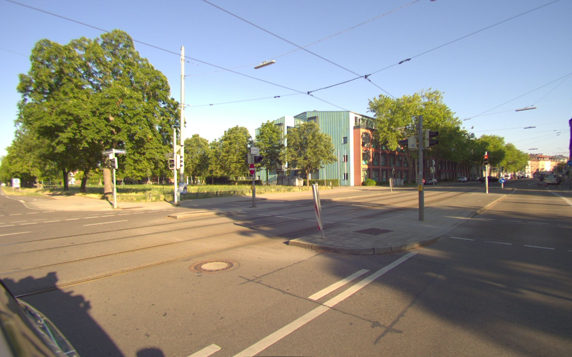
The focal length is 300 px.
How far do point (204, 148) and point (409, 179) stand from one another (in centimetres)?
4721

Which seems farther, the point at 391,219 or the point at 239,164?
the point at 239,164

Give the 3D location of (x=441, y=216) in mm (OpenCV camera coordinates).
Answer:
(6107, 1428, 11324)

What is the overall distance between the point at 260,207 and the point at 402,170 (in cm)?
5854

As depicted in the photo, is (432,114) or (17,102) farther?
(432,114)

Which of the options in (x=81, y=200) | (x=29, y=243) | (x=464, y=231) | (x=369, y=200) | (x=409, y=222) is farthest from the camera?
(x=81, y=200)

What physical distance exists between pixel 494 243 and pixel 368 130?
50903 millimetres

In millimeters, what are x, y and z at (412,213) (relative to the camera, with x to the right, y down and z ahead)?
(5508, 1467, 12491)

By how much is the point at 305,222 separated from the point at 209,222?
132 inches

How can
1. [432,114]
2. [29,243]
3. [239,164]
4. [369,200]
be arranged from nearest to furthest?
[29,243] → [369,200] → [239,164] → [432,114]

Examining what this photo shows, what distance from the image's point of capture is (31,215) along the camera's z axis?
14760 millimetres

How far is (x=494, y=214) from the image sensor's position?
11895 millimetres

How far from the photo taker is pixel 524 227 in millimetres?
9053

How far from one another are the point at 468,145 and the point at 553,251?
72.2 meters

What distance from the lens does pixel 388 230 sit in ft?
27.1

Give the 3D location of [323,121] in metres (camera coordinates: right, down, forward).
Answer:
(7.99, -10.53, 57.34)

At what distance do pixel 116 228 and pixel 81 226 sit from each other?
191cm

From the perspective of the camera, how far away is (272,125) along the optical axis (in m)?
47.7

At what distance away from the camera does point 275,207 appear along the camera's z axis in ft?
49.7

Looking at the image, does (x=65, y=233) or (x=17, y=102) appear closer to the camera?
(x=65, y=233)

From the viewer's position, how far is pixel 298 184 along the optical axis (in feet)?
146

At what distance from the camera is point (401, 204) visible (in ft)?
54.4

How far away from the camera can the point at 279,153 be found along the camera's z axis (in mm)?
46787
